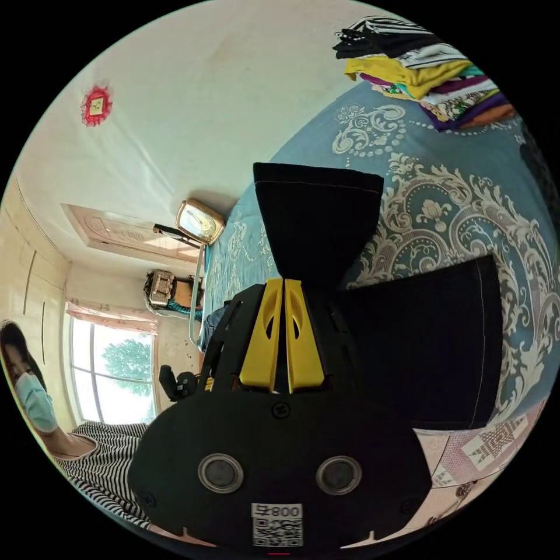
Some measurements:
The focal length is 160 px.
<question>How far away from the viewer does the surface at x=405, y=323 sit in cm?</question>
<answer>Looks like 19 cm.</answer>
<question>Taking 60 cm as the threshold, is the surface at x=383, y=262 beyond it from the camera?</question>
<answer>no</answer>
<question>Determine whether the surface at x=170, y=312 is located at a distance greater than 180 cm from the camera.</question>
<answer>yes</answer>
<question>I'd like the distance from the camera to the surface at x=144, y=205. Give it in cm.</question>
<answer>Looks like 95 cm.</answer>
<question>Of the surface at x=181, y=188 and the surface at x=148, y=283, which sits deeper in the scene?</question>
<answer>The surface at x=148, y=283, by depth.</answer>
